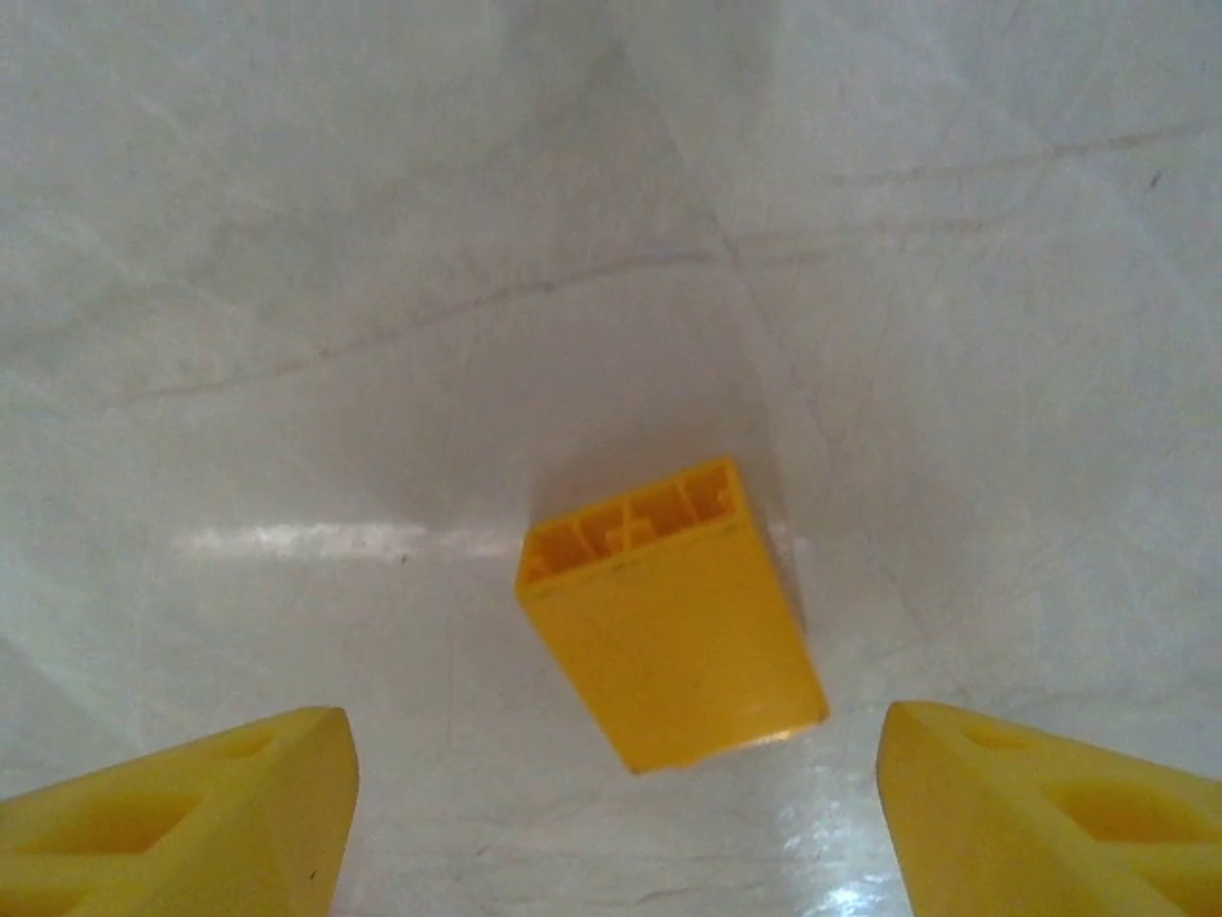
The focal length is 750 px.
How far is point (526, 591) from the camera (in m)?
0.10
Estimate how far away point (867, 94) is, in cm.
8.1
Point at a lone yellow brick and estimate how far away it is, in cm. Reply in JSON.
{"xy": [669, 619], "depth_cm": 9.7}
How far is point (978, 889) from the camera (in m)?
0.07
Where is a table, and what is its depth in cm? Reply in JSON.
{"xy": [384, 287], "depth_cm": 9.3}
